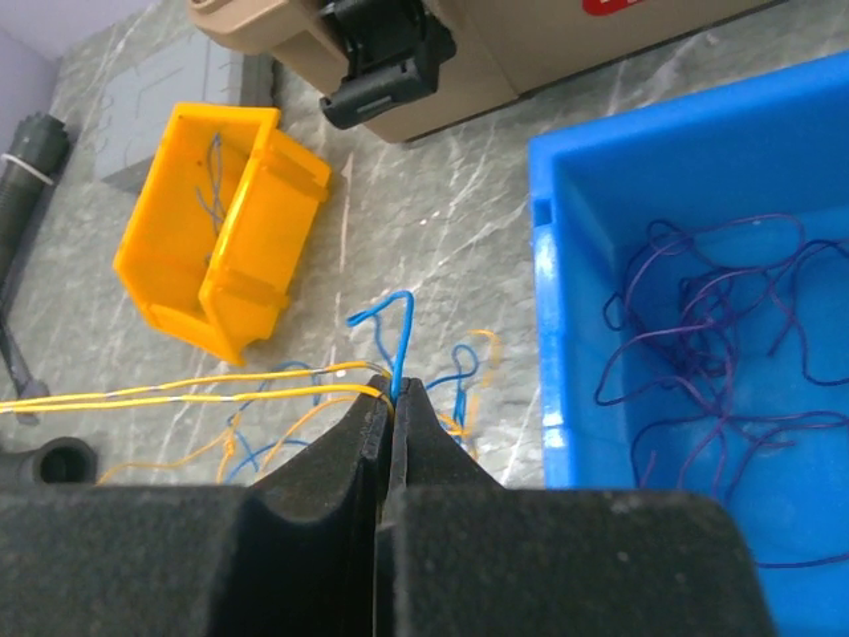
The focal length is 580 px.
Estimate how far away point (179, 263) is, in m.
0.48
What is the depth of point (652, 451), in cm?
29.0
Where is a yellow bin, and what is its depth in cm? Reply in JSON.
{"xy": [234, 209], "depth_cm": 38.9}
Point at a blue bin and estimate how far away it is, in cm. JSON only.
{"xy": [828, 142], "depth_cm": 22.7}
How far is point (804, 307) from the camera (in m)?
0.28
